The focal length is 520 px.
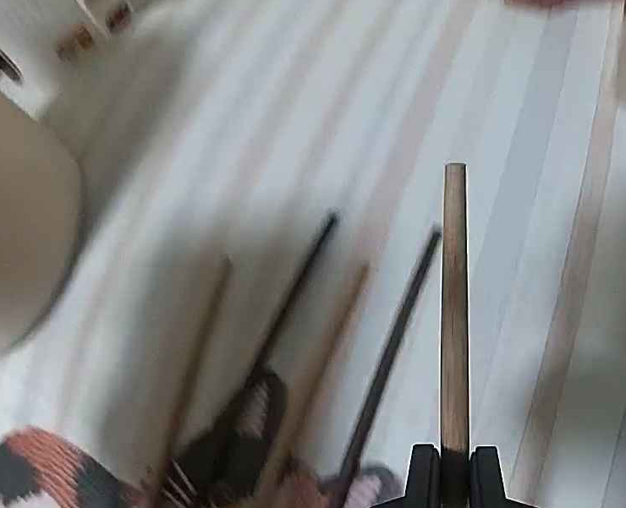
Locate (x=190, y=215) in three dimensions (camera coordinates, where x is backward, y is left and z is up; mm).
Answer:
(-289, 69, 22)

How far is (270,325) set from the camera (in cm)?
24.8

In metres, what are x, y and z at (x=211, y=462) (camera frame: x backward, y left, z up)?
(-0.233, 0.053, -0.096)

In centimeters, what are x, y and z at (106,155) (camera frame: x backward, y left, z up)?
(-33.5, 14.4, 7.0)

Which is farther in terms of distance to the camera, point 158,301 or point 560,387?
point 158,301

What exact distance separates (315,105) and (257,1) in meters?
0.124

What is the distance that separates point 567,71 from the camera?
25.2 centimetres

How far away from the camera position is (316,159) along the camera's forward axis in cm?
27.5

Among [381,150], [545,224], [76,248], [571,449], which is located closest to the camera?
[571,449]

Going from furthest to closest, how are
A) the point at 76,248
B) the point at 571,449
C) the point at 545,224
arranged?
the point at 76,248 > the point at 545,224 > the point at 571,449

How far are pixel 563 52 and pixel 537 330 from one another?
165 mm

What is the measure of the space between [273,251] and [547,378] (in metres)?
0.144

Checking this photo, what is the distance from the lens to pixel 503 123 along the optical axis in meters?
0.250

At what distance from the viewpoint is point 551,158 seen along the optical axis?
0.235 m

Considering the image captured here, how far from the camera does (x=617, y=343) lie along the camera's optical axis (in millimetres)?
193

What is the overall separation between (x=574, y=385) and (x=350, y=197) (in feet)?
0.458

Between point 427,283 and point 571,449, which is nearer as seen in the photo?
point 571,449

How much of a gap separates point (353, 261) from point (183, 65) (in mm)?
203

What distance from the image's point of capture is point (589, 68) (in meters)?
0.249

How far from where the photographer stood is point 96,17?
0.351 m

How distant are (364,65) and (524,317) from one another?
17.3 cm

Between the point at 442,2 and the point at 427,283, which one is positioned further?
the point at 442,2

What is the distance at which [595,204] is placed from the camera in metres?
0.220
